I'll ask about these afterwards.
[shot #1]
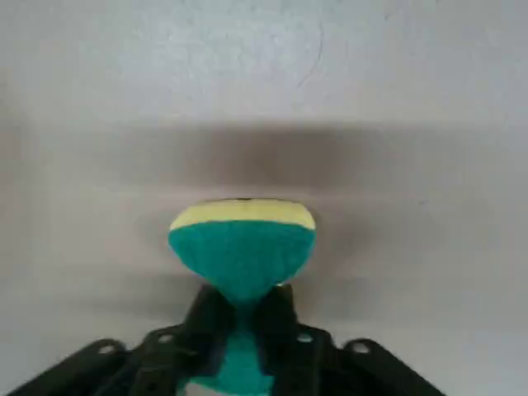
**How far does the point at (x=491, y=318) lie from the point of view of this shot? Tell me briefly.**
Somewhere near 18.0 cm.

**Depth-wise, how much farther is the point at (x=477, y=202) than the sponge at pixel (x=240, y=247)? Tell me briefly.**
Around 2.7 cm deeper.

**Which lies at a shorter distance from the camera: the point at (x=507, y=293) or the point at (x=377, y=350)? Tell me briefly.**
It's the point at (x=377, y=350).

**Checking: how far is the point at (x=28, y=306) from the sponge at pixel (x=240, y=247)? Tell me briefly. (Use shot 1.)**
Somewhere around 14.4 cm.

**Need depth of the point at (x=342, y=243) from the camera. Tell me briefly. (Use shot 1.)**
Estimated at 16.9 cm.

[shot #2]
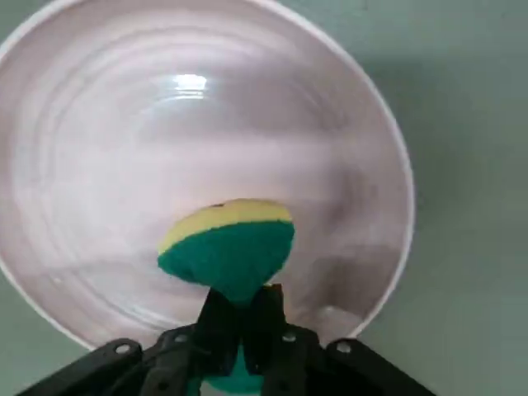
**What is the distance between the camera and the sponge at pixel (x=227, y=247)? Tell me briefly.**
It's 14.0 cm away.

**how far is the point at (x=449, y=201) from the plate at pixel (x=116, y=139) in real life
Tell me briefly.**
Roughly 16.6 cm in a straight line.

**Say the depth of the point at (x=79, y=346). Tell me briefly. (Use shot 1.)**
Close to 19.2 cm.

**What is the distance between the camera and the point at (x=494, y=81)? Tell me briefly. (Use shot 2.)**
That's 13.6 cm.

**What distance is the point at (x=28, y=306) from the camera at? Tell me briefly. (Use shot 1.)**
Depth: 18.5 cm.

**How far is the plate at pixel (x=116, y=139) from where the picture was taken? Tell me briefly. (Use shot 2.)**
The camera is 15.2 cm from the plate at pixel (x=116, y=139).

